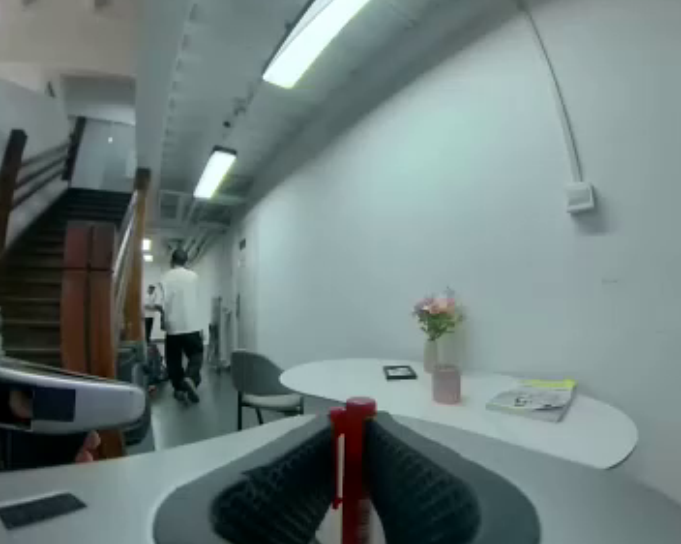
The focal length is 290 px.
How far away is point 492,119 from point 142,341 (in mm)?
3218

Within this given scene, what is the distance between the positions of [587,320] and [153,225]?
5.335 metres

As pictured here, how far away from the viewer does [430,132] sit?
1.337 meters

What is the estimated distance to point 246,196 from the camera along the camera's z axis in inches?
154.42

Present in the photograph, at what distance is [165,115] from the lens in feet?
6.396

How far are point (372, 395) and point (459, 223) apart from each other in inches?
31.01

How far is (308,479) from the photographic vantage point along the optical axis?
87 millimetres

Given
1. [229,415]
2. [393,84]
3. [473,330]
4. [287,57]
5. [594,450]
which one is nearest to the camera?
[594,450]

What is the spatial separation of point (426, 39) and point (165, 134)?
2549 millimetres

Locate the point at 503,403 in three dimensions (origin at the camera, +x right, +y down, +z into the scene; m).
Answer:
(0.439, 0.357, 0.690)

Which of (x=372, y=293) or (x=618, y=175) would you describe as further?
(x=372, y=293)

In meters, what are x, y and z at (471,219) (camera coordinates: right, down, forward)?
(0.544, -0.218, 1.148)

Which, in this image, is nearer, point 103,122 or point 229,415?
point 229,415

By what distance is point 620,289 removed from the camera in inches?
26.82

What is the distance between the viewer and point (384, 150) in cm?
162.8

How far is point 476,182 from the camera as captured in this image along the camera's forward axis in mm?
1125

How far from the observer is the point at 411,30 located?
4.763 feet

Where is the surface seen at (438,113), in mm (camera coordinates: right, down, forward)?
(478, -784, 1297)

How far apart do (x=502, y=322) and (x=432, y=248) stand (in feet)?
1.516

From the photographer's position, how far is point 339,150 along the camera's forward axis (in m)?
2.034

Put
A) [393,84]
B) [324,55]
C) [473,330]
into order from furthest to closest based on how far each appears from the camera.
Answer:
[324,55] → [393,84] → [473,330]

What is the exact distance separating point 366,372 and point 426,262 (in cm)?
57.4

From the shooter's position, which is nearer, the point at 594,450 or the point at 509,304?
the point at 594,450
